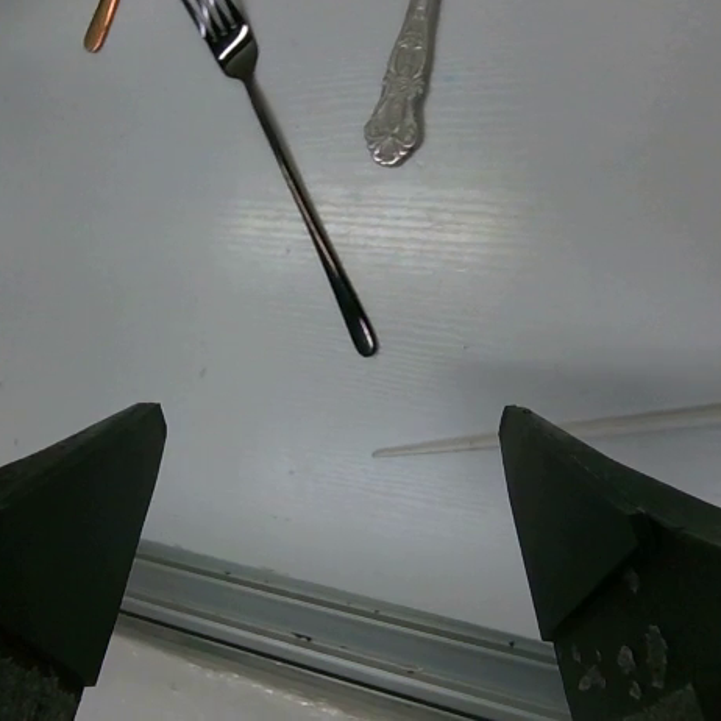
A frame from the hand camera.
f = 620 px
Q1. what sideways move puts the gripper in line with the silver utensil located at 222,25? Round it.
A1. 6 cm to the left

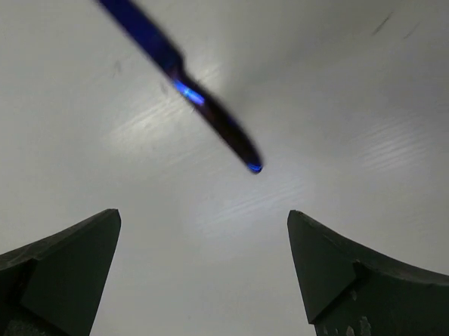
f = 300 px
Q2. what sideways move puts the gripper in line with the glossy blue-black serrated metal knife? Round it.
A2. 6 cm to the left

